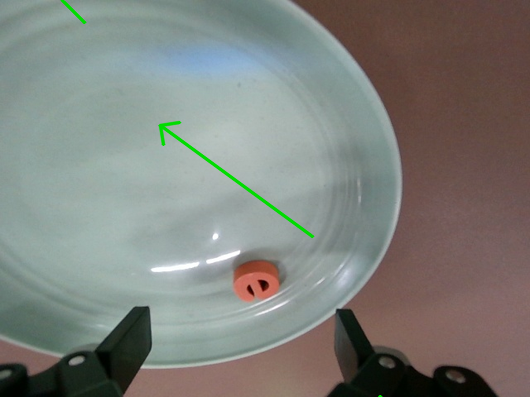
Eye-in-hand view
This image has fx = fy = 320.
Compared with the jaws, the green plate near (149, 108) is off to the left.
